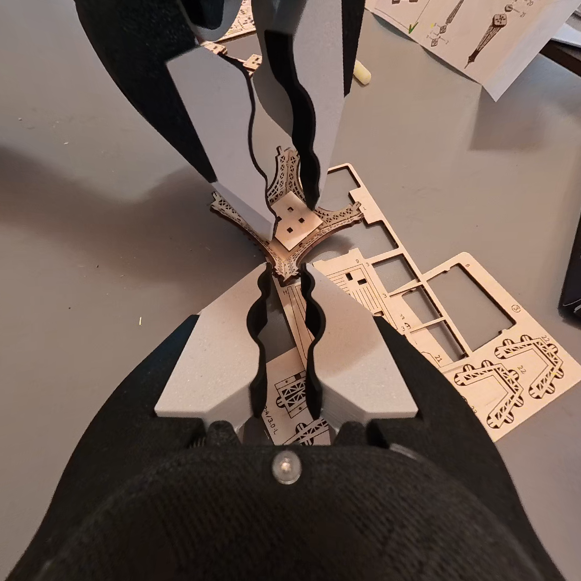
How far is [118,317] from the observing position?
0.549 feet

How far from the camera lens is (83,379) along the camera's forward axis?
153mm

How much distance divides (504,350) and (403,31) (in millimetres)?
334

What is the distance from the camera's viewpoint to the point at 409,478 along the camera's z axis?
0.05 metres

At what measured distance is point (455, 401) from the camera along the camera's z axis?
0.07m

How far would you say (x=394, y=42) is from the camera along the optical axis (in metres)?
0.27

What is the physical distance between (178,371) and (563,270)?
9.07 inches

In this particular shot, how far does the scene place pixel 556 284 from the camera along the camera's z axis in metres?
0.16

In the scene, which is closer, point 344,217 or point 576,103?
point 344,217

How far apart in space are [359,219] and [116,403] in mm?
152

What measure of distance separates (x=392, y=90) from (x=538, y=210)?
16.5 centimetres

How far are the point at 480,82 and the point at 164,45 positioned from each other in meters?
0.30

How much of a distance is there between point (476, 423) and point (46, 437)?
0.669ft

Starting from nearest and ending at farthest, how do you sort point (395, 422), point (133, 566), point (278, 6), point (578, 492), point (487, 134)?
point (133, 566) < point (395, 422) < point (278, 6) < point (578, 492) < point (487, 134)

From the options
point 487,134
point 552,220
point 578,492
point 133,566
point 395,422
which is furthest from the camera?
point 487,134

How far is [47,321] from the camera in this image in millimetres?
168

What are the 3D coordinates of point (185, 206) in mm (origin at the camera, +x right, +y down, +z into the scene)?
(-84, -66, 200)

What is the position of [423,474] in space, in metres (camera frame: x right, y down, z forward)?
(0.025, 0.035, 0.049)

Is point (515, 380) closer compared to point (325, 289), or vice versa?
point (325, 289)

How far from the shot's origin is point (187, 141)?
9.1 centimetres

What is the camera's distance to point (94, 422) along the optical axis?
0.06m

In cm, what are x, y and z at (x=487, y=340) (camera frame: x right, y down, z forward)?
(11.6, 3.0, 15.4)

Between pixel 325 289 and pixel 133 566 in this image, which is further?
pixel 325 289
